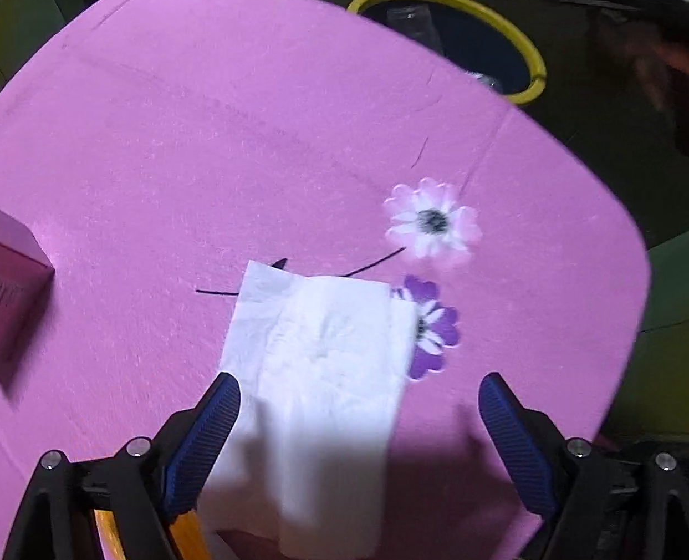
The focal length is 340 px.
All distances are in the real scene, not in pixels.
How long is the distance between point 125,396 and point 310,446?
9.4cm

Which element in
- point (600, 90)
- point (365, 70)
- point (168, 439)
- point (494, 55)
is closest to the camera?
point (168, 439)

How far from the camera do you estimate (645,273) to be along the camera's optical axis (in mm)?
176

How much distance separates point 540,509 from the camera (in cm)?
5.7

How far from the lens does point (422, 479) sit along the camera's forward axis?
0.14m

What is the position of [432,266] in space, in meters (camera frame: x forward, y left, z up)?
(0.162, -0.042, 0.006)

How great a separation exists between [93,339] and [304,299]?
115 mm

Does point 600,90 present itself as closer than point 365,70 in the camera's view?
No

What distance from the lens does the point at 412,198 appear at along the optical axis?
0.17m

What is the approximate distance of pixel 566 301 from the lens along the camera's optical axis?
0.16m

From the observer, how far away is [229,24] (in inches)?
7.99

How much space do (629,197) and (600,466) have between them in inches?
38.98

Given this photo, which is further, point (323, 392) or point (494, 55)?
point (494, 55)

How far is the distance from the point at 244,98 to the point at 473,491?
0.830ft

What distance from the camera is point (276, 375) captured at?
144 millimetres

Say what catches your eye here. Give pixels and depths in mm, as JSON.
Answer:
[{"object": "pink flowered tablecloth", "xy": [194, 146], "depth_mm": 171}, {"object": "white tissue", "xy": [328, 368], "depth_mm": 146}, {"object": "bin", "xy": [521, 53], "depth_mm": 308}]

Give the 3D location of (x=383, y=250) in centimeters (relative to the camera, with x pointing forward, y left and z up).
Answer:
(16.3, -1.9, 1.4)

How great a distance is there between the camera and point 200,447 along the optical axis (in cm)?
8.1
